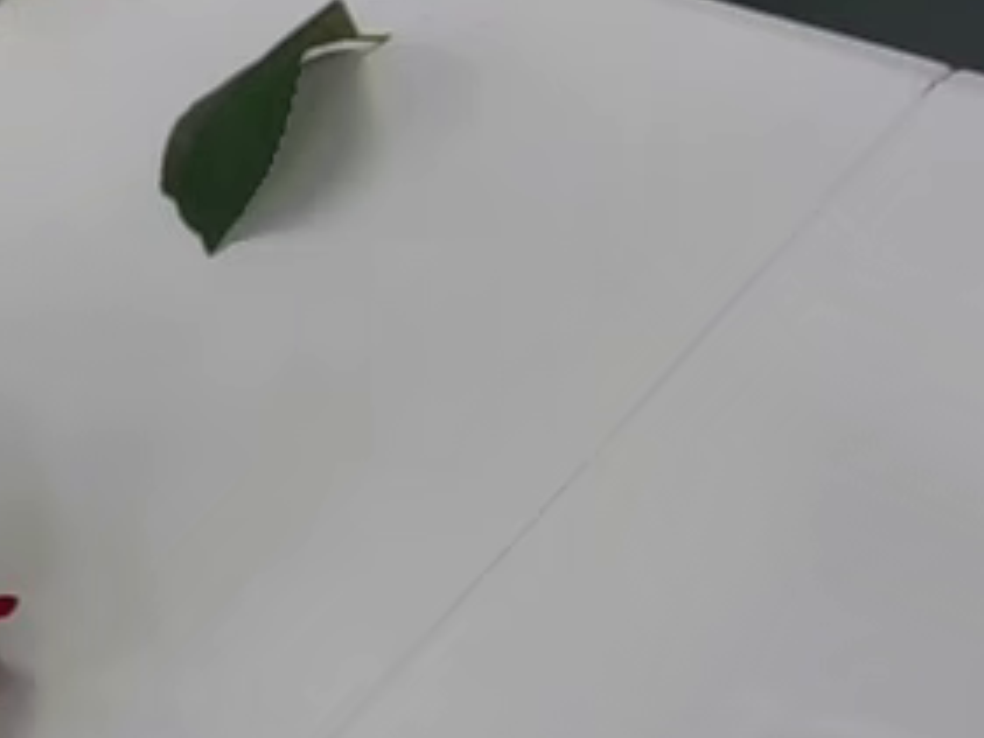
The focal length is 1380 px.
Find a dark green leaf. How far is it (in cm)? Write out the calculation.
Pixel: (218, 155)
Endpoints: (178, 208), (342, 3)
Span in the image = sqrt((342 - 178)^2 + (208 - 3)^2) = 263 px
Physical span ≈ 9.1 cm
Distance from the camera = focal length * physical span / span in the image = 1380 * 9.1 / 263 = 47.7 cm
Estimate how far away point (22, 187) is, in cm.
52.0
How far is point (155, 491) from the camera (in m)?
0.393
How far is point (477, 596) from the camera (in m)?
0.337
